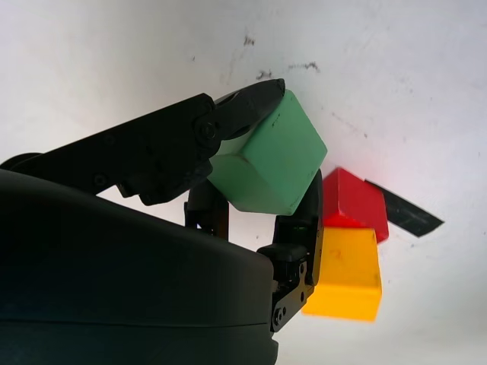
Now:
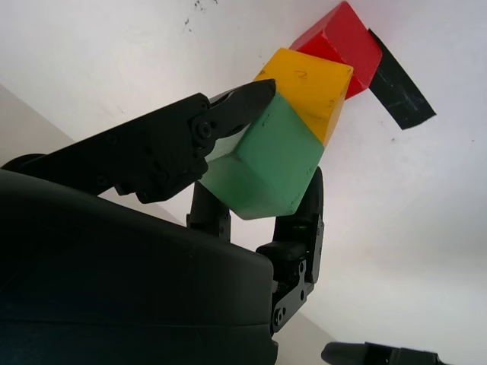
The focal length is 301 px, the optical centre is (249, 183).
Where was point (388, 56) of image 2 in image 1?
[388, 193]
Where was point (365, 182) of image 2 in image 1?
[397, 281]
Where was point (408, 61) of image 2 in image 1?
[406, 193]
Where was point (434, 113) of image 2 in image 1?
[441, 222]
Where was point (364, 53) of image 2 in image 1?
[372, 205]
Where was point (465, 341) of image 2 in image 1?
out of view
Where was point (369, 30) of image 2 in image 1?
[365, 180]
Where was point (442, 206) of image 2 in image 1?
[478, 285]
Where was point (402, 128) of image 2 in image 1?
[418, 236]
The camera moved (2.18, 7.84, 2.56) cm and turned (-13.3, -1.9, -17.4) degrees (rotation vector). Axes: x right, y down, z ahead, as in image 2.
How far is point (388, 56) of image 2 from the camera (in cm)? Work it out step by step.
Same point in image 1: (388, 193)
Lens distortion: small
Corrected for the turn = (388, 193) rotated by (13.3, 1.9, 17.4) degrees = (402, 167)
Parallax in y = 167 − 56 = 111 px
Pixels from centre = 167 − 183 = -16 px
Depth = (focal length × move down − pixels from centre × move ahead) ÷ parallax = (301 × 7.84 − (-16) × 2.56) ÷ 111 = (2359.84 − (-40.96)) ÷ 111 = 2400.8 ÷ 111 = 21.6 cm
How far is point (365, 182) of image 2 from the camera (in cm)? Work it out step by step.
Same point in image 1: (397, 281)
Lens distortion: small
Corrected for the turn = (397, 281) rotated by (13.3, 1.9, 17.4) degrees = (375, 248)
Parallax in y = 248 − 182 = 66 px
Pixels from centre = 248 − 183 = 65 px
Depth = (focal length × move down − pixels from centre × move ahead) ÷ parallax = (301 × 7.84 − 65 × 2.56) ÷ 66 = (2359.84 − 166.4) ÷ 66 = 2193.44 ÷ 66 = 33.2 cm
